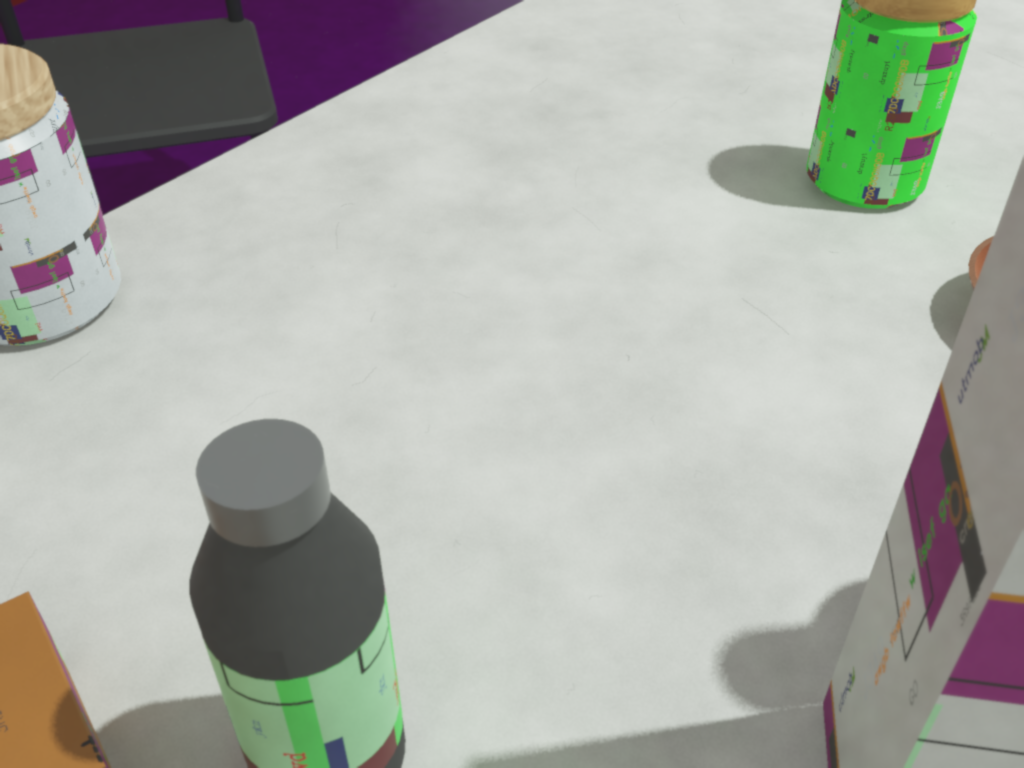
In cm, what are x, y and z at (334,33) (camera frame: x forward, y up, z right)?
(296.0, 100.8, -51.1)

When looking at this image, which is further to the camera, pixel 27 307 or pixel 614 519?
pixel 27 307

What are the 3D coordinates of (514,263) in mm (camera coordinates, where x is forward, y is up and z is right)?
(535, 63, 1)

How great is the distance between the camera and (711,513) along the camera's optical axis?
407mm

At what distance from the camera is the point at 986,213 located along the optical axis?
569 mm

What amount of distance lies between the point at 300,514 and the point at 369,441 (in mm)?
198

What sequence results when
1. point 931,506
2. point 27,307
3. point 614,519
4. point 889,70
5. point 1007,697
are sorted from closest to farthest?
1. point 1007,697
2. point 931,506
3. point 614,519
4. point 27,307
5. point 889,70

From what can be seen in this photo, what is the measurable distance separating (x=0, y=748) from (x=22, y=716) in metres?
0.010

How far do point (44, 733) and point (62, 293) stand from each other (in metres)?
0.239

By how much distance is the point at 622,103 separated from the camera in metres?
0.669

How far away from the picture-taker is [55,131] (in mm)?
441

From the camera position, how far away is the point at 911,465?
266mm

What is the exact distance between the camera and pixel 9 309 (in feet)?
1.525

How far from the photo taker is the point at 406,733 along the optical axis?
1.103 feet

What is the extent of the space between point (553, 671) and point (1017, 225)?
21.5 cm

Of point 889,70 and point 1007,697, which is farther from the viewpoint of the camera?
point 889,70

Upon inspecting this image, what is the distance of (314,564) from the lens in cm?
25.0

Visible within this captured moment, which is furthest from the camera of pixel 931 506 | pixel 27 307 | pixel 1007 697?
pixel 27 307

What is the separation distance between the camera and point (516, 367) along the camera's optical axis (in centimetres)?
47.3

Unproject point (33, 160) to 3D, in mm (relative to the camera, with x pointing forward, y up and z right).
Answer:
(434, 94, -202)

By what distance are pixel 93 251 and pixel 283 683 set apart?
29.4 cm

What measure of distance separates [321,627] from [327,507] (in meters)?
0.030
